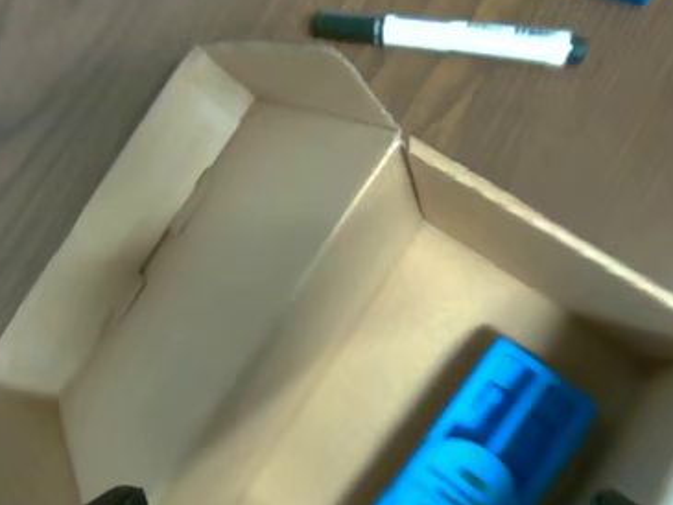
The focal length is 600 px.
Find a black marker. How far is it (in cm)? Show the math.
Location: (544, 46)
Endpoints: (314, 18), (586, 51)
Size in the image = sqrt((586 - 314)^2 + (51 - 18)^2) = 274 px
True size: about 14.1 cm
Distance = focal length * true size / size in the image = 600 * 14.1 / 274 = 30.9 cm
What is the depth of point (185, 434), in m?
0.208
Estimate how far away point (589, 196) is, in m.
0.292
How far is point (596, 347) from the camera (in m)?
0.284
